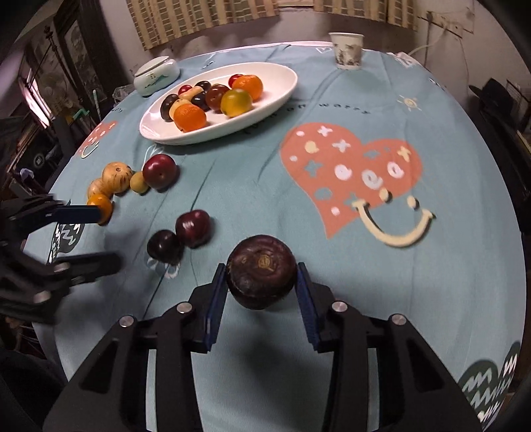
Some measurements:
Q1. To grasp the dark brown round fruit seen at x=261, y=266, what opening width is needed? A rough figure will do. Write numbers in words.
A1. four centimetres

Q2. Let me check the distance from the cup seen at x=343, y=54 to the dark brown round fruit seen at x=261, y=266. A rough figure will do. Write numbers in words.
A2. forty-two centimetres

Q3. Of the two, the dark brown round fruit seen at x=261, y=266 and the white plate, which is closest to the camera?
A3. the dark brown round fruit

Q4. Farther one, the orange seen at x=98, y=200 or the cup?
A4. the cup

